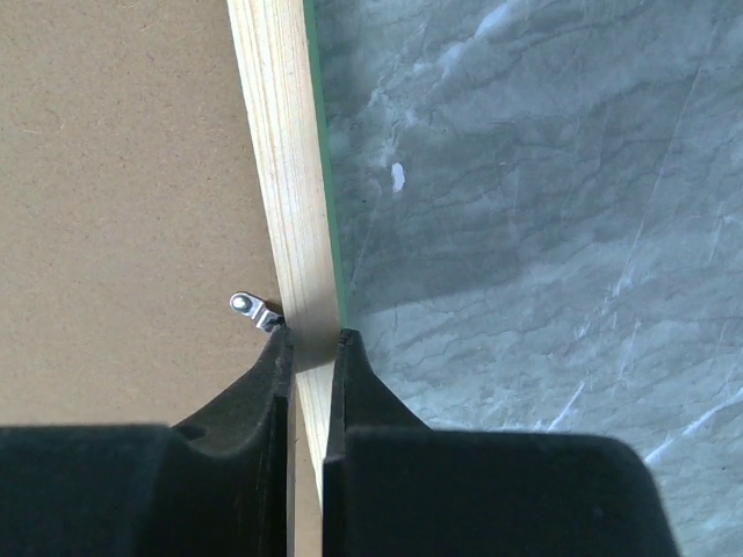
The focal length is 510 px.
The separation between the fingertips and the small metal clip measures three centimetres.
